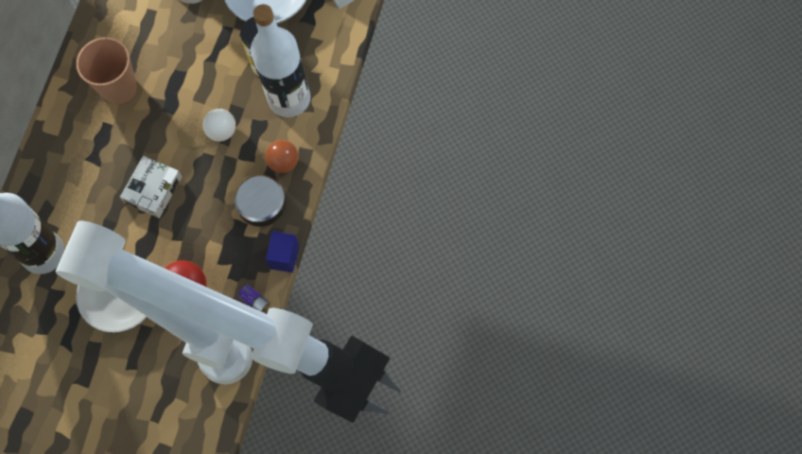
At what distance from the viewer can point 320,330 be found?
291.4 cm

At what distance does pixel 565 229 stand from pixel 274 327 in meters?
1.48

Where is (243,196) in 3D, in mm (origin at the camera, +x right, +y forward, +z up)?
(-268, 2009, 52)

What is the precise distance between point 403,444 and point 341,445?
0.481ft

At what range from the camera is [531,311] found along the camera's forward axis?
114.36 inches

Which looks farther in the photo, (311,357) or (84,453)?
(84,453)

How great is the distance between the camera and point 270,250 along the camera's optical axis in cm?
195.4

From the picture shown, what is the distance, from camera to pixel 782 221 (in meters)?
2.95

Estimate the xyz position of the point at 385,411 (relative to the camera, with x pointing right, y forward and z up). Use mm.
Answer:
(-24, 1794, -281)

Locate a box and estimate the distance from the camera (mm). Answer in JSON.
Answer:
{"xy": [150, 186], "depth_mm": 2029}

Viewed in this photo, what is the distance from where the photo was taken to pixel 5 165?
2.58 m

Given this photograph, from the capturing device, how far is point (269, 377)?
2880 mm

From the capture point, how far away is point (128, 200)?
2023 millimetres

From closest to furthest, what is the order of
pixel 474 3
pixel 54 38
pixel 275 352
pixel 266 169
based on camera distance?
pixel 275 352 < pixel 266 169 < pixel 54 38 < pixel 474 3

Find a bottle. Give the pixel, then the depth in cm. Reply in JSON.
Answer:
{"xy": [279, 65], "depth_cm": 191.5}

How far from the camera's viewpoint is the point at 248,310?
160.6 cm

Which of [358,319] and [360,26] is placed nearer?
[360,26]

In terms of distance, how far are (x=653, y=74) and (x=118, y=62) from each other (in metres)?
1.54

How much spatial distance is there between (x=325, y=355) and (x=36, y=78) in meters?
1.29
